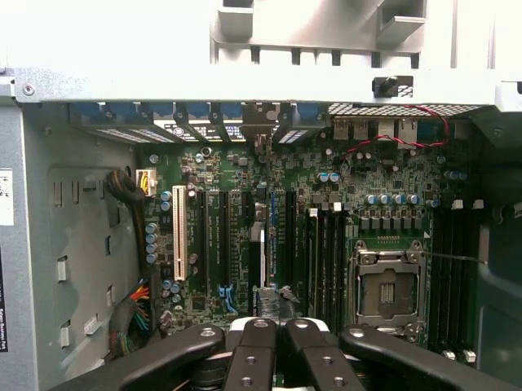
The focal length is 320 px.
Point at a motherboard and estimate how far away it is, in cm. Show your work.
Pixel: (321, 224)
Edge pixels: (146, 221), (436, 234)
Size in the image = √((436 - 146)² + (234 - 221)²) = 290 px
Real size ≈ 27.7 cm
Depth = focal length × real size / size in the image = 320 × 27.7 / 290 = 30.6 cm
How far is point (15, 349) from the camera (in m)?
0.156
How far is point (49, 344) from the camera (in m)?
0.168
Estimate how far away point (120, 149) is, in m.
0.261
